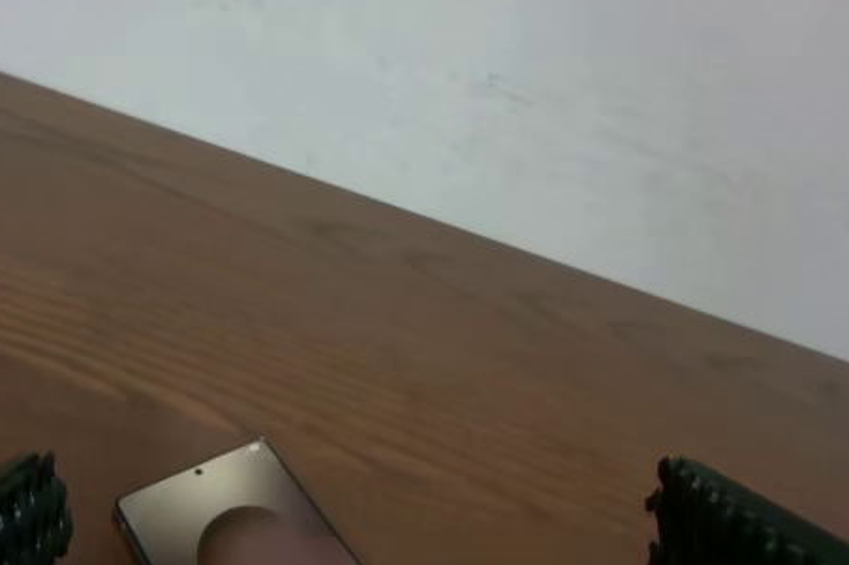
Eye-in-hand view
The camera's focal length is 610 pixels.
Operator: Gripper needs to go left or right to reach the phone?
Robot: left
Operator: I need the approach-axis distance from the fingertips to the phone.
Robot: about 0.108 meters
